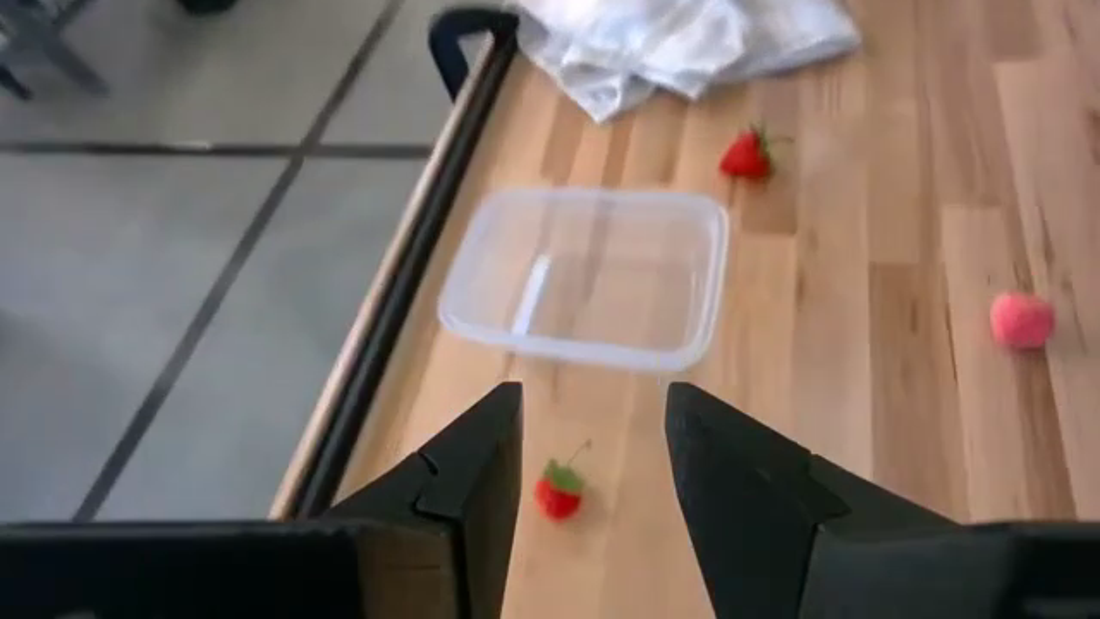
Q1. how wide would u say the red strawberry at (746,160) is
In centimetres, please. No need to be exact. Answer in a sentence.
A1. The physical width of the red strawberry at (746,160) comes out to 4 centimetres.

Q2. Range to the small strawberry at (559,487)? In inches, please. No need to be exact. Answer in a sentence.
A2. The z-distance from the camera to the small strawberry at (559,487) is 13 inches.

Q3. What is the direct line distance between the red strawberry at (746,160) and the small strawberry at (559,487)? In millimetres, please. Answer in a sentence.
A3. The Euclidean distance from the red strawberry at (746,160) to the small strawberry at (559,487) measures 273 millimetres.

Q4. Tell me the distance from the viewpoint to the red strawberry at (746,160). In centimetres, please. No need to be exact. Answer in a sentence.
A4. The red strawberry at (746,160) has a depth from the camera of 42 centimetres.

